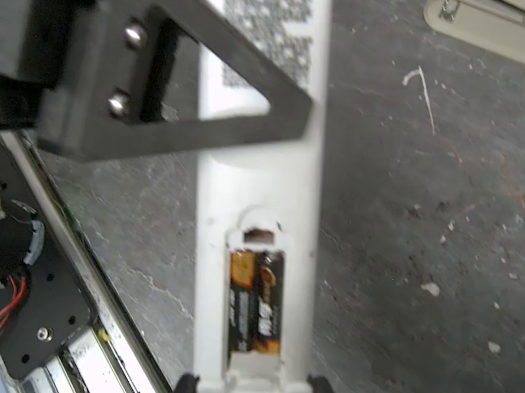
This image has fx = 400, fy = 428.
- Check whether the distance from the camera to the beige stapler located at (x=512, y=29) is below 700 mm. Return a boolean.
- true
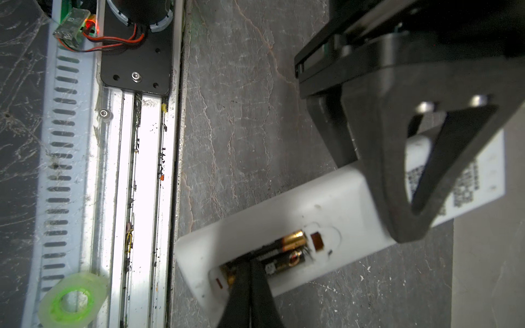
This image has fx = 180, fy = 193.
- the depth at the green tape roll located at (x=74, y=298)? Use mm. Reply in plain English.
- It's 195 mm away.
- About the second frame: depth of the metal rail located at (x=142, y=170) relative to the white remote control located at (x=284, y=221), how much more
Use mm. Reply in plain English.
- by 139 mm
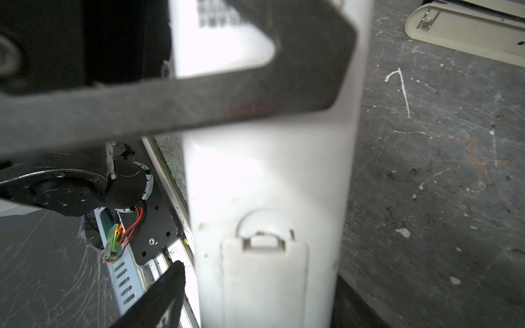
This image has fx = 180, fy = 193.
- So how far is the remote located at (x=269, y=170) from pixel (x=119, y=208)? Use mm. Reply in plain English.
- 284 mm
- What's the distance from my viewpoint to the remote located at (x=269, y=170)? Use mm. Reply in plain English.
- Estimated at 46 mm.
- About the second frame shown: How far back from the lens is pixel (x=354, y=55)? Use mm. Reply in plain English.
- Pixel (x=354, y=55) sits about 68 mm away.
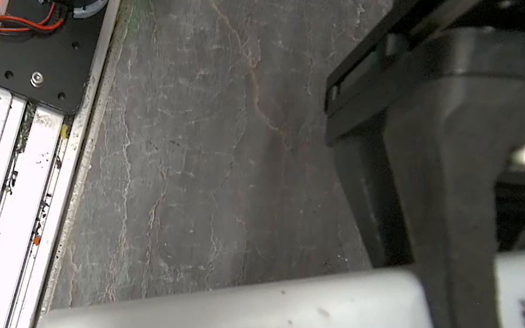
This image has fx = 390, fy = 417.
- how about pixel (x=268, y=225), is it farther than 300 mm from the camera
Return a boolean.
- true
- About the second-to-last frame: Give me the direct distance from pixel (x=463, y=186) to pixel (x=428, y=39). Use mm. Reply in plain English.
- Straight line: 185 mm.
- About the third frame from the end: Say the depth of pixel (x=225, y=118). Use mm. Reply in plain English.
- Estimated at 265 mm.
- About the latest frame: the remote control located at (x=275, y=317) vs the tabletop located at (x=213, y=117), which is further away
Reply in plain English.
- It's the tabletop.
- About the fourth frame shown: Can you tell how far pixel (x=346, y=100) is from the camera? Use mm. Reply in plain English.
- Close to 145 mm.
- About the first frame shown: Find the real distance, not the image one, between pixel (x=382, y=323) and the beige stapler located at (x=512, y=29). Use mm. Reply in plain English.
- The distance is about 278 mm.
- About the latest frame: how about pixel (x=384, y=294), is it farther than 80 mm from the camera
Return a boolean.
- true
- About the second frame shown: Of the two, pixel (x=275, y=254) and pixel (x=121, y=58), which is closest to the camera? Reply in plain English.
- I'd say pixel (x=275, y=254).
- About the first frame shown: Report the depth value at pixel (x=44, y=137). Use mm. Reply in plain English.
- I'd estimate 125 mm.
